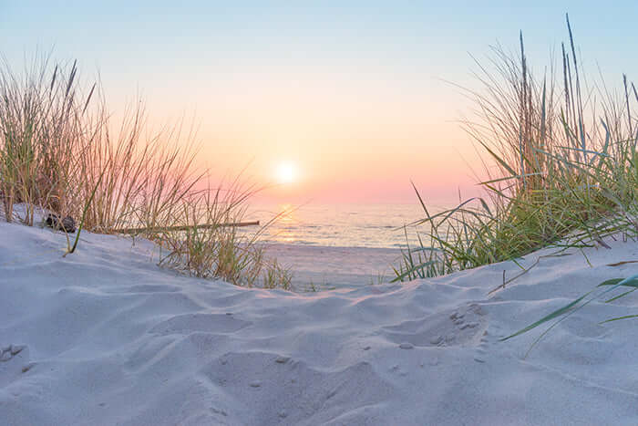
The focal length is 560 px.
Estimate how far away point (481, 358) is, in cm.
261.0
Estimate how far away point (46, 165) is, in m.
4.693
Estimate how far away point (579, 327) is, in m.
2.701
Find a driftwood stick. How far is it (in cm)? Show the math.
Pixel: (184, 228)
Edge pixels: (115, 230), (257, 223)
Span in pixels = sqrt((257 - 115)**2 + (230 - 223)**2) = 142 px
Actual span ~ 110.0 cm
Depth = focal length * actual span / span in pixels = 560 * 110.0 / 142 = 433.8 cm
